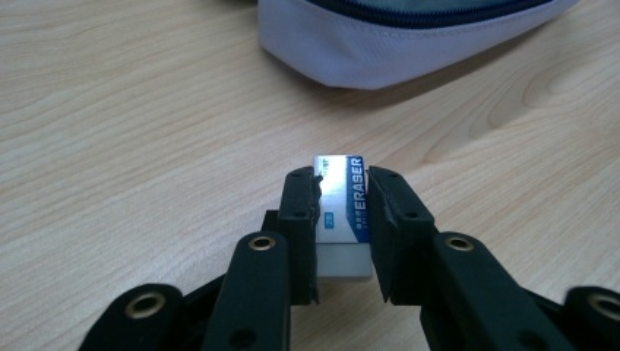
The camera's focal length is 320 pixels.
deeper of the point at <307, 107> and the point at <576, 57> ... the point at <576, 57>
the point at <9, 199> depth (from camera) ... 5.0 in
the point at <38, 256> depth ... 4.5 in
the point at <522, 278> z-depth ... 4.7 in
estimated depth of the point at <187, 73> ... 6.8 in
viewer distance to the point at <106, 13> ... 8.0 in
